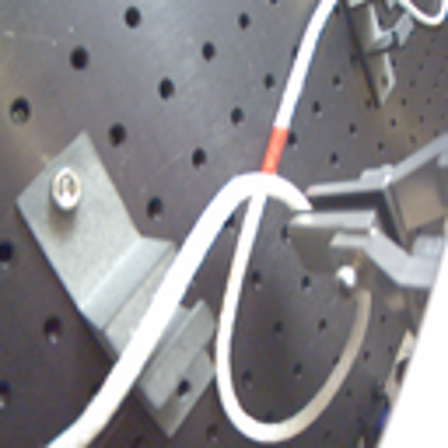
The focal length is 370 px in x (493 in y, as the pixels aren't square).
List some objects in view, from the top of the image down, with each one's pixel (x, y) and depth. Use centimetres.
1. white cable: [313, 26]; 17.4 cm
2. gray metal bracket: [372, 40]; 21.9 cm
3. silver hex socket screw: [64, 183]; 10.8 cm
4. gray metal bracket: [75, 211]; 11.3 cm
5. white cable: [253, 428]; 15.1 cm

